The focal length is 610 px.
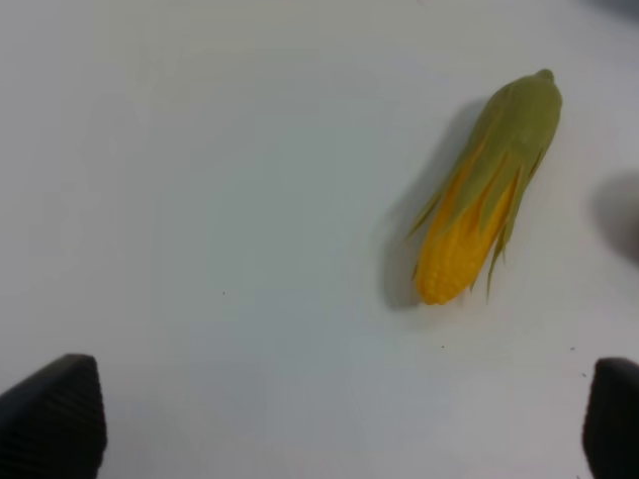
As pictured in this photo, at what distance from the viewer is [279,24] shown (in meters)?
0.376

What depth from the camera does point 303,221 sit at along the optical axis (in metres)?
0.330

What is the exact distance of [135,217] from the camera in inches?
12.65

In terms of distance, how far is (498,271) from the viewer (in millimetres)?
341

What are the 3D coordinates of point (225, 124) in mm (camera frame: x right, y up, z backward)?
(-53, 65, -347)

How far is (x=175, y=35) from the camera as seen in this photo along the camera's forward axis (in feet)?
1.201

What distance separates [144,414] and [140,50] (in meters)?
0.207

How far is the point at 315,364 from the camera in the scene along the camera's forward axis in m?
0.303

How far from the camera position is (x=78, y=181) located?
0.326m

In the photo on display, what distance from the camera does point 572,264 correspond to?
349 millimetres

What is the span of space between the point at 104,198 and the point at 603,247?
0.279m

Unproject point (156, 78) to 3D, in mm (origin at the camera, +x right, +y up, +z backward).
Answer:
(-94, 92, -354)

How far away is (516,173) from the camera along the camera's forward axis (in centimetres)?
29.1

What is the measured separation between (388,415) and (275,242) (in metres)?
0.104

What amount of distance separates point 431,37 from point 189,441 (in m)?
0.272

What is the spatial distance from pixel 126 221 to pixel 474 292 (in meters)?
0.188

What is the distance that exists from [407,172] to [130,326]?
0.555ft

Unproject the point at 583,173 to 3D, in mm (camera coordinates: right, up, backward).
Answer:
(158, 40, -371)
